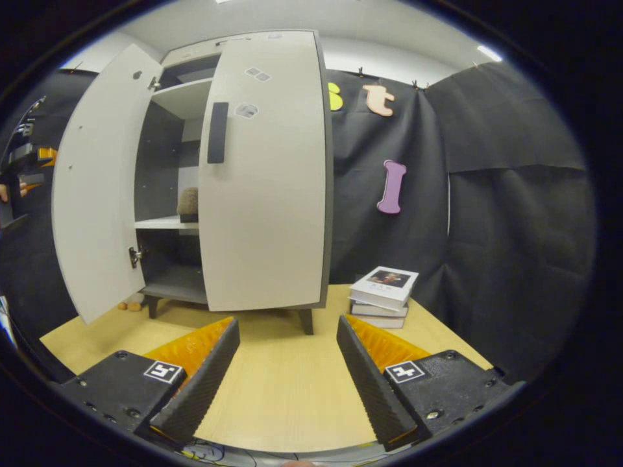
**Where along the depth axis is the pale wooden table at 285,388, counting from the camera?
[A] 377 mm [B] 196 mm [C] 725 mm**
[A] 377 mm

**what is distance of the point at 247,98 to the camera
[A] 399 mm [B] 281 mm**
[A] 399 mm

**checking depth order, the shoe cabinet at 232,175 or the point at 341,102 nearer the camera?
[A] the shoe cabinet at 232,175 [B] the point at 341,102**
[A] the shoe cabinet at 232,175

**Which is further off, the point at 411,335 or the point at 370,202?
[A] the point at 370,202 [B] the point at 411,335**
[A] the point at 370,202

**In terms of distance from the camera, does the point at 252,98 exceed the point at 398,222?
[A] No [B] Yes**
[A] No

**Please tell me the depth of the point at 425,207 as seen from the camera.
[A] 1228 mm [B] 4006 mm [C] 2218 mm**
[A] 1228 mm

